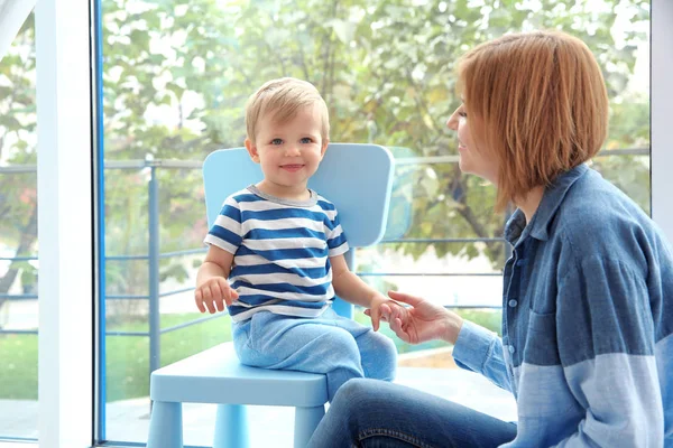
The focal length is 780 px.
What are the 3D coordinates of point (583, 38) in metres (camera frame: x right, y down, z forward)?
(0.46, -0.34, 1.45)

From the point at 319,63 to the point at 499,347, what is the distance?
2.67ft

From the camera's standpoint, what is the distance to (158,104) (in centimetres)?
177

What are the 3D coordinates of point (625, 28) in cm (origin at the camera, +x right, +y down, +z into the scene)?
(52, -35, 142)

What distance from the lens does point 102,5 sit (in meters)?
1.76

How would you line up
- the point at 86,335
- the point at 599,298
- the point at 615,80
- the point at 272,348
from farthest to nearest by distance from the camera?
the point at 86,335 → the point at 615,80 → the point at 272,348 → the point at 599,298

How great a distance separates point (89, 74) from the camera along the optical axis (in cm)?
173

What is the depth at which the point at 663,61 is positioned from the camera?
4.39ft

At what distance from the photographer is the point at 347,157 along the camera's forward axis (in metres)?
1.33

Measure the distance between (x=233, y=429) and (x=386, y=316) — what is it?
1.23ft

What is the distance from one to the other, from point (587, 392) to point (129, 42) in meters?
1.38

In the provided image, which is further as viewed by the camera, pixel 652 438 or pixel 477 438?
pixel 477 438

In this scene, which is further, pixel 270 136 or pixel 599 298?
pixel 270 136

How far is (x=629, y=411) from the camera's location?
2.29 feet

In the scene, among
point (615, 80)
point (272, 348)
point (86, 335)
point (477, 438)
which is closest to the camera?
point (477, 438)

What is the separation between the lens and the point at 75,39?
1.68 m

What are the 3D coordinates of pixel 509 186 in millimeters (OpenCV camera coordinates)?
(190, -41, 855)

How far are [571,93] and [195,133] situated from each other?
1.07m

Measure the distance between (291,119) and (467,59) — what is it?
42cm

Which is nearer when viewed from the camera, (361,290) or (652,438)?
(652,438)

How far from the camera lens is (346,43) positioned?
5.31 feet

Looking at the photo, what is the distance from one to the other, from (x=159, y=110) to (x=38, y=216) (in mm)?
355

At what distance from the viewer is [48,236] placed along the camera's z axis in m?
1.63
